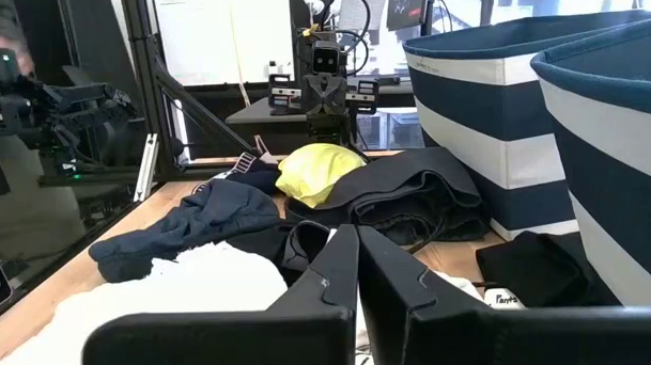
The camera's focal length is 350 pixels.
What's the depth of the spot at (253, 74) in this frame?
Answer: 3454 mm
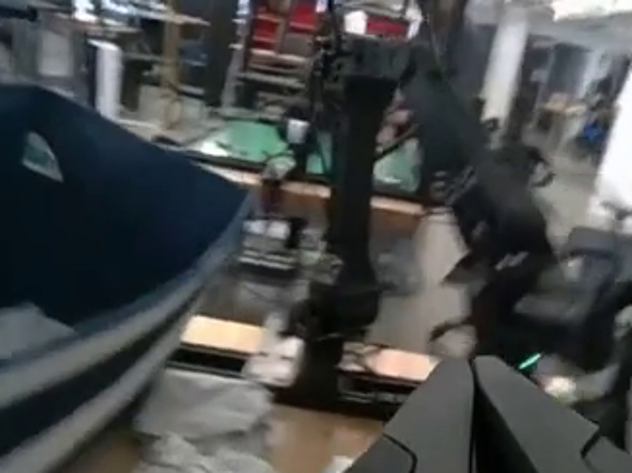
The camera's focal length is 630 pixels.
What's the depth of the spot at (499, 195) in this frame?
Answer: 505 mm
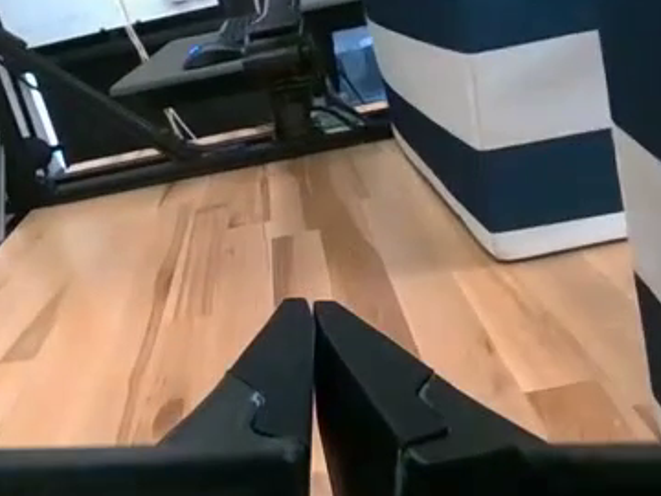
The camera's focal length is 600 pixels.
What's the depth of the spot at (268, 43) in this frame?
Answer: 674 mm
